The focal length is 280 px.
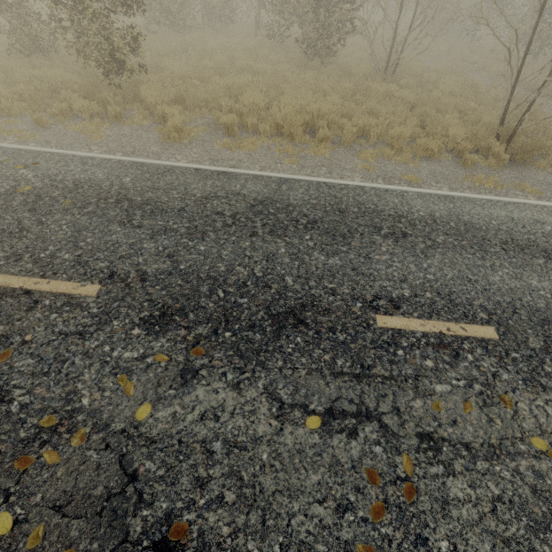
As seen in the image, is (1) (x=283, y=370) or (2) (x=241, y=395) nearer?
(2) (x=241, y=395)

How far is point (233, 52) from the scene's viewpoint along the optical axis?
13016 mm

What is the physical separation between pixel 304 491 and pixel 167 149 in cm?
720

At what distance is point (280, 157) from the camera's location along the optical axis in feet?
23.0

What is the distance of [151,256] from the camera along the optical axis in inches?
157

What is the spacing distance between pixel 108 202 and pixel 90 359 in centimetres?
298

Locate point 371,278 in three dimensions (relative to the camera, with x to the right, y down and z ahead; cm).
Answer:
(136, 4, 403)

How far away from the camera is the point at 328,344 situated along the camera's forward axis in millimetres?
3259

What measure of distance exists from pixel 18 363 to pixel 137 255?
176cm

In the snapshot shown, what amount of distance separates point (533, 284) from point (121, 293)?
5.76m

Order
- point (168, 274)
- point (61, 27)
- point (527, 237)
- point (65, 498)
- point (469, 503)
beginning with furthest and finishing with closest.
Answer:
point (61, 27)
point (527, 237)
point (168, 274)
point (469, 503)
point (65, 498)

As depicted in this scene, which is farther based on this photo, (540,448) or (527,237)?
(527,237)

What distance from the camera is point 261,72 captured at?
1150 centimetres

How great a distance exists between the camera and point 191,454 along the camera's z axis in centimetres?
245

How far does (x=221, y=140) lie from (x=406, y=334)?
6.54 metres

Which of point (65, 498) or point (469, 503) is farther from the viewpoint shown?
point (469, 503)

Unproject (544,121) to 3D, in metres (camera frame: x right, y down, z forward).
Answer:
(8.40, -4.82, 8.93)

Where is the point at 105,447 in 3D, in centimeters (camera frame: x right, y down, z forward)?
(-147, 148, 244)

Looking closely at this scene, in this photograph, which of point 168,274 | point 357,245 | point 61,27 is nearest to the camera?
point 168,274

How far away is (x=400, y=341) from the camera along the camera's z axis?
3352mm

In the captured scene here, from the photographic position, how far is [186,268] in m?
3.90

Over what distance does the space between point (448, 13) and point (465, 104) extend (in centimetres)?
1950

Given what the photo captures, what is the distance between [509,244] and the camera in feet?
15.9
